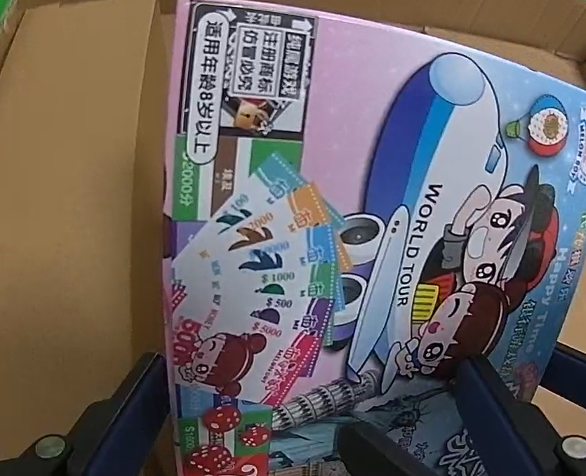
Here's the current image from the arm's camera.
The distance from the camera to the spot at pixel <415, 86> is 10.1 centimeters.
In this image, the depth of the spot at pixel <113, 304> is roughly 14.0 centimeters.
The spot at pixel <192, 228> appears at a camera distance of 10.0 centimeters.
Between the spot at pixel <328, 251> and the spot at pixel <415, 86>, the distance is 4.8 centimeters.
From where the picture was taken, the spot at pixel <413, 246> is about 11.6 centimeters away.
